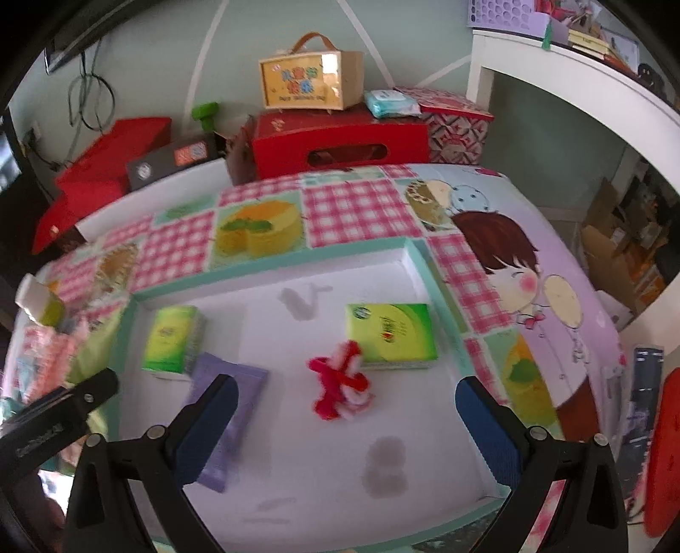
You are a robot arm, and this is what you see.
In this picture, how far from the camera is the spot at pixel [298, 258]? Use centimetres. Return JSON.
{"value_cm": 22.9}
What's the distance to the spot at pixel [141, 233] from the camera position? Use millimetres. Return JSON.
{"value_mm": 308}
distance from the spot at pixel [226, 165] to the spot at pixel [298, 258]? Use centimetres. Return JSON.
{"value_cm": 27.5}
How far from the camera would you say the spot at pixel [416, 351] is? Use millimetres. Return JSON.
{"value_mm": 173}
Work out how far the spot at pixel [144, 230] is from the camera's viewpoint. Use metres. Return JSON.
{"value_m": 0.309}
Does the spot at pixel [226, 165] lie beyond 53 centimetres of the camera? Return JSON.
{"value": false}
